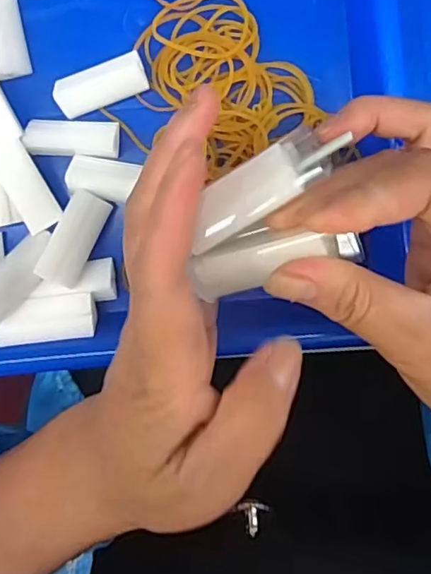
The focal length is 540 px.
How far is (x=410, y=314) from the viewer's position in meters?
0.176

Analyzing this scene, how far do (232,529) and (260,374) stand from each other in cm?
9.2

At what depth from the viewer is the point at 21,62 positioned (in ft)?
0.851

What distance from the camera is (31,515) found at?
241 millimetres

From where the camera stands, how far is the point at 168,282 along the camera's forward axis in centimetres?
15.3

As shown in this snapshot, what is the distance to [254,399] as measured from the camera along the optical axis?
0.592 ft

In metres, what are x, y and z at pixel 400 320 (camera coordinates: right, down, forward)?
(0.057, 0.008, 0.177)

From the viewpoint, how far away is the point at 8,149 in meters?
0.253

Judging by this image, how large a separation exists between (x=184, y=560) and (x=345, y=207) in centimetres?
15.3

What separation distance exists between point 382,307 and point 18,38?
219mm

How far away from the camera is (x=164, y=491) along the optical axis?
189 mm

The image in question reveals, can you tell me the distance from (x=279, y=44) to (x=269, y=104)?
49 millimetres

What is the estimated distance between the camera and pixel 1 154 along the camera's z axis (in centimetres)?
25.4

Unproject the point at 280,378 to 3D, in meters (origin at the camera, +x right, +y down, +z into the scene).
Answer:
(0.021, 0.026, 0.185)

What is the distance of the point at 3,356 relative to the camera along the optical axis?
26.9 centimetres

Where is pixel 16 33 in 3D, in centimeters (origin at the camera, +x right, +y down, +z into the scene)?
(-10.3, -13.1, 25.6)
